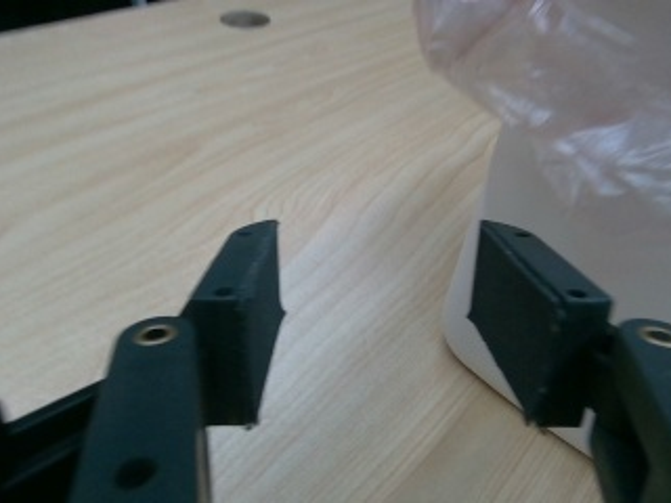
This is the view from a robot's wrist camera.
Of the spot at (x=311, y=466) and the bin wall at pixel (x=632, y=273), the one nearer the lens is the bin wall at pixel (x=632, y=273).
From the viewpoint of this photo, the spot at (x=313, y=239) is 239 mm away.
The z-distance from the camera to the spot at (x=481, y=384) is 187 mm.
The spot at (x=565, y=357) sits 76 mm from the camera.
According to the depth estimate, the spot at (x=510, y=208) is 155 mm from the camera.
